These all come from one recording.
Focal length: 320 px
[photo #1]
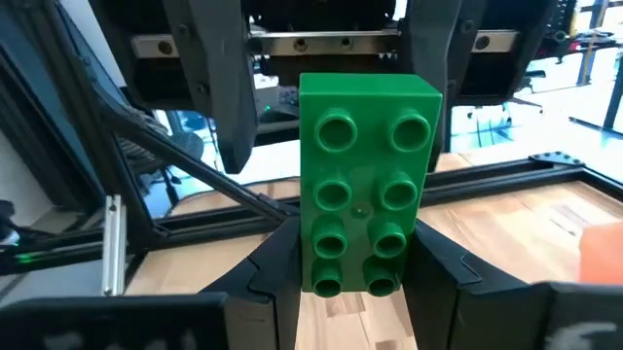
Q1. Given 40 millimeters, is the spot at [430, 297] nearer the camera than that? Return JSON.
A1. {"estimate": false}

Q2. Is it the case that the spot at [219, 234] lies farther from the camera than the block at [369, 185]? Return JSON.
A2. {"estimate": true}

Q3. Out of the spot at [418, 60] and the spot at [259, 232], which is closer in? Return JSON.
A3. {"estimate": "spot at [418, 60]"}

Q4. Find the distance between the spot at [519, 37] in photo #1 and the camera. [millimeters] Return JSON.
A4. {"estimate_mm": 128}

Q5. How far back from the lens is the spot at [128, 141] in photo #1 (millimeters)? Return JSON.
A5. {"estimate_mm": 429}

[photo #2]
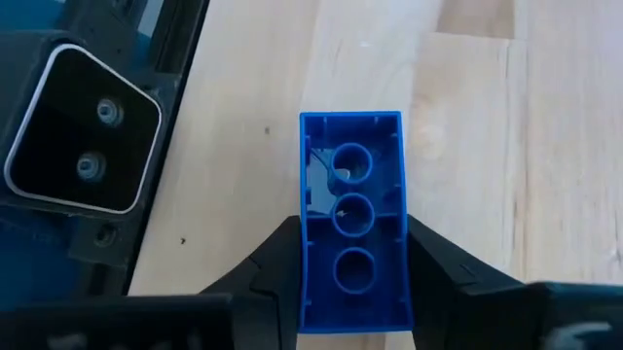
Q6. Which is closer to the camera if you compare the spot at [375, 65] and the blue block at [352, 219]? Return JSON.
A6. {"estimate": "blue block at [352, 219]"}

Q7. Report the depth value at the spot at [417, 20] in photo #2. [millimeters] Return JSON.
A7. {"estimate_mm": 121}

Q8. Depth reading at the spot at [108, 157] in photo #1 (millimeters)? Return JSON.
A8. {"estimate_mm": 430}

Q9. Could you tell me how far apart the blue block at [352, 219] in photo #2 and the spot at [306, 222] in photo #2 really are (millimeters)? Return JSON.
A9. {"estimate_mm": 14}

